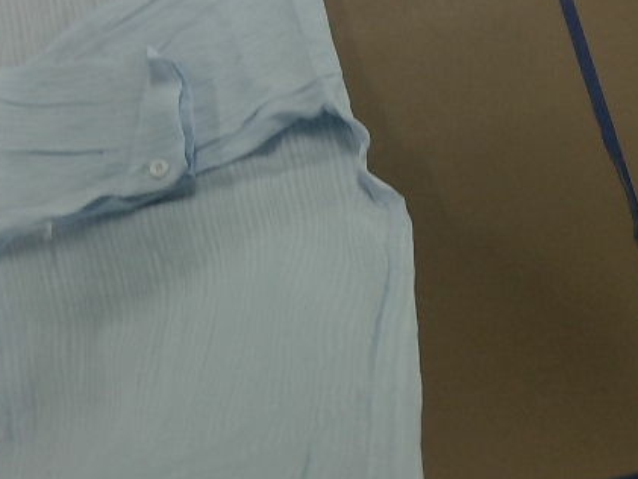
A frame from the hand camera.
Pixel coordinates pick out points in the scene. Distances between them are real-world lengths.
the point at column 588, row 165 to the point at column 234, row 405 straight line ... 27.4 centimeters.
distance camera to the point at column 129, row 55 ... 50.0 centimeters.
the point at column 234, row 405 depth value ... 43.2 centimeters.
